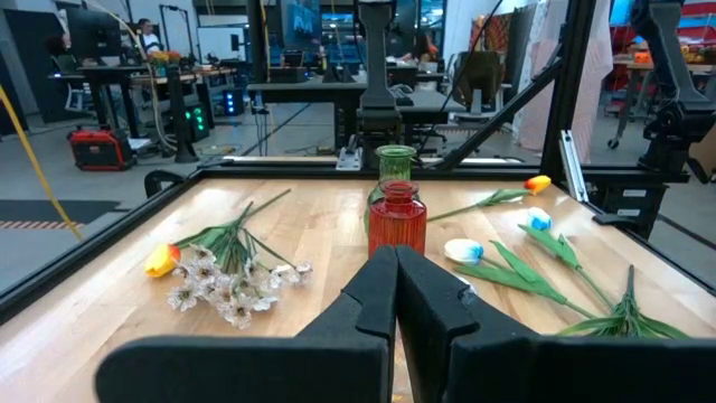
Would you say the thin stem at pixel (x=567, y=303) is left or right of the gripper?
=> The side of the gripper that the thin stem at pixel (x=567, y=303) is on is the right.
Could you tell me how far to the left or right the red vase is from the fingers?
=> To line the gripper up with the red vase, it needs to move 2.2 cm right.
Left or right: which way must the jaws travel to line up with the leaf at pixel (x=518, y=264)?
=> Relative to the end effector, the leaf at pixel (x=518, y=264) falls on the right.
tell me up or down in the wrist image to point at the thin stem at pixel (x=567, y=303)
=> Seen from the hand camera, aiming at the thin stem at pixel (x=567, y=303) calls for a shift down.
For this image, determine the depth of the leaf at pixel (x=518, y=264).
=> The leaf at pixel (x=518, y=264) is at a depth of 41.2 cm.
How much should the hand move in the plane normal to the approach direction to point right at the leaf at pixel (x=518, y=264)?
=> To center the leaf at pixel (x=518, y=264) on the tool axis, the gripper moves 16.9 cm right and 14.9 cm down.
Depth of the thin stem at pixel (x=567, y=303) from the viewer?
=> In camera coordinates, the thin stem at pixel (x=567, y=303) has a depth of 36.5 cm.
